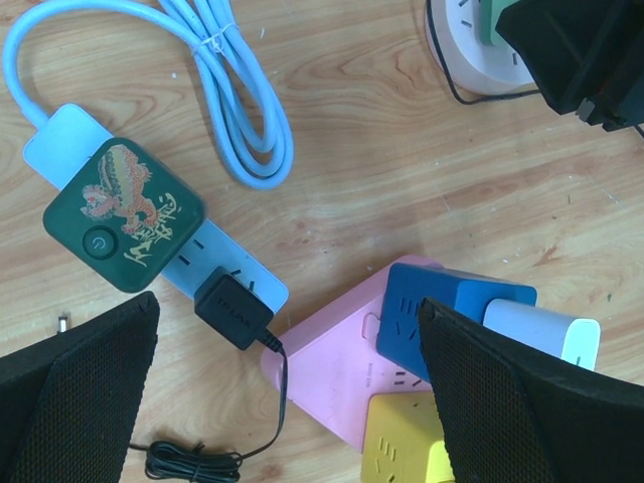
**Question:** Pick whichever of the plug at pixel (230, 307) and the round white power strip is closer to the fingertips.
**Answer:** the plug

